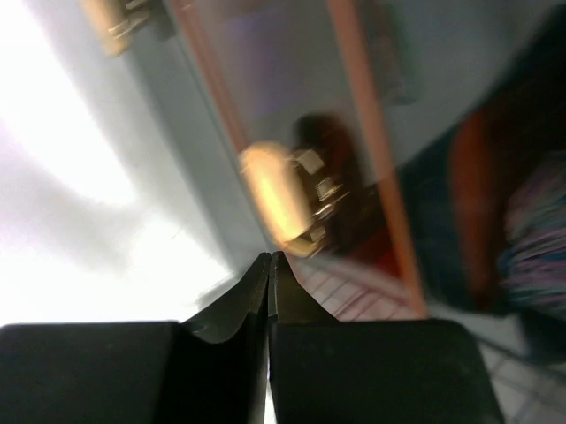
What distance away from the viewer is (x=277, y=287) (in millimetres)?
102

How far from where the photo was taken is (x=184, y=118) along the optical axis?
0.620 feet

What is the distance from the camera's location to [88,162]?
0.180 m

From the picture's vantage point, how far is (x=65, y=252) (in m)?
0.181

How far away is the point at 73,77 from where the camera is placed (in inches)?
6.73

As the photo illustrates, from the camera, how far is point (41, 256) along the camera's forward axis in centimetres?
17.5

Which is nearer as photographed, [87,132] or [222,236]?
[87,132]

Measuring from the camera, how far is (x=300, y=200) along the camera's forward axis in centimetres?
11.2

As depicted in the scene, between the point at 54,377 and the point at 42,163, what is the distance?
17.4 cm

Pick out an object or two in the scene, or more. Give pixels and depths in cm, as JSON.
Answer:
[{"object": "gold knob", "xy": [276, 201], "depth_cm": 11.3}]

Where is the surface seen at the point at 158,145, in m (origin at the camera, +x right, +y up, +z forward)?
(-0.072, 0.040, 0.199)

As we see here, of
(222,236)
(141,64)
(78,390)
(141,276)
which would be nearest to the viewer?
(78,390)

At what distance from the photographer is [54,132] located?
0.170m

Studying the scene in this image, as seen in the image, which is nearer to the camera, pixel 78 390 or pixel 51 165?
pixel 78 390

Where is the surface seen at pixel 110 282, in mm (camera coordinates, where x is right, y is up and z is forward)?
(-98, -38, 196)

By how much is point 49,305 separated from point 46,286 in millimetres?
10

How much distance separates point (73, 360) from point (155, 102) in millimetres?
186

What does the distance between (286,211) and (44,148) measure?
0.134 meters
